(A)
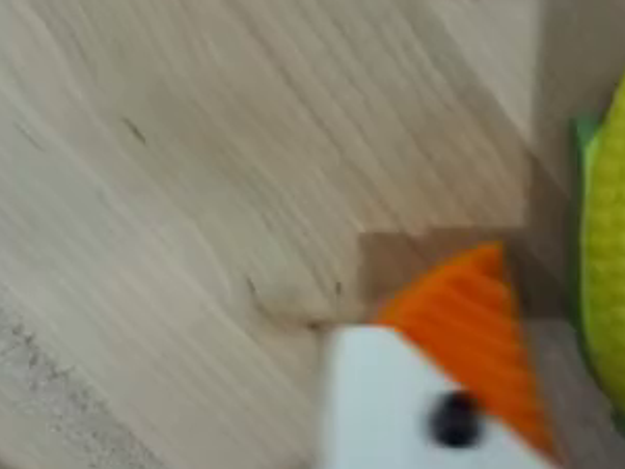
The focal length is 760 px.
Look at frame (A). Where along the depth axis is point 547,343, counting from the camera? ~7.9 inches
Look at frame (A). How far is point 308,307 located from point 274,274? ~0.5 inches
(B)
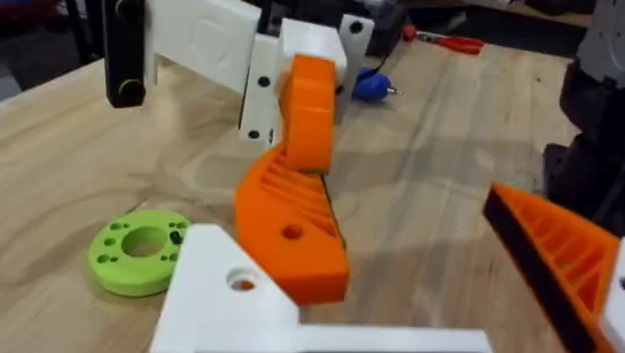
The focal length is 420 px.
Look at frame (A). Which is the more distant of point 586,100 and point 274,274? point 274,274
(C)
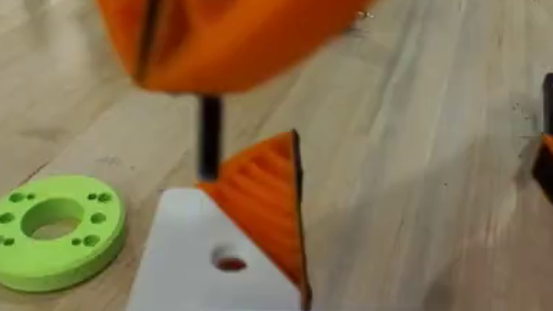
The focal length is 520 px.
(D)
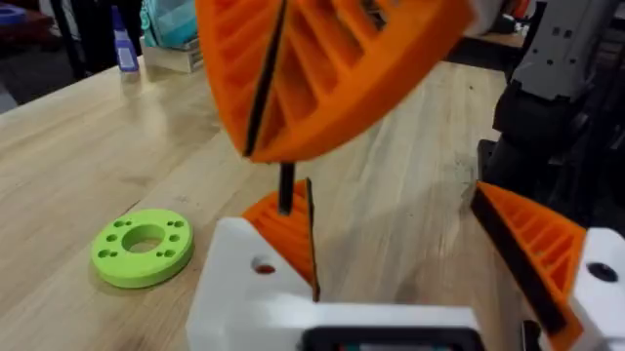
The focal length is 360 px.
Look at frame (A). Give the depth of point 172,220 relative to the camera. ~8.2 inches
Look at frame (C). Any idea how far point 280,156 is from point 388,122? ~13.8 inches
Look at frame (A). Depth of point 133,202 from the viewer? ~8.2 inches
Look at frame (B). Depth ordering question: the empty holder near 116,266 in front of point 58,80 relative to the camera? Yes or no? yes
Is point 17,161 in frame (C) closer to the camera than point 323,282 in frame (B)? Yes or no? no
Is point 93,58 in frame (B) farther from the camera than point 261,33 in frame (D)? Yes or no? yes
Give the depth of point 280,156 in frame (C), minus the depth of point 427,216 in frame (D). -10.9 inches
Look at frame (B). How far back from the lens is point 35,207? ~16.0 inches
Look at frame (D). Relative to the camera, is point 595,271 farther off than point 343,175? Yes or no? no
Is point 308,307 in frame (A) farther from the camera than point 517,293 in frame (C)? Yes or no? no
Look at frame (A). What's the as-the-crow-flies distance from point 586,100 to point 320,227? ~3.0 inches
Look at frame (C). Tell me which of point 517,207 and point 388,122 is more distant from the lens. point 388,122
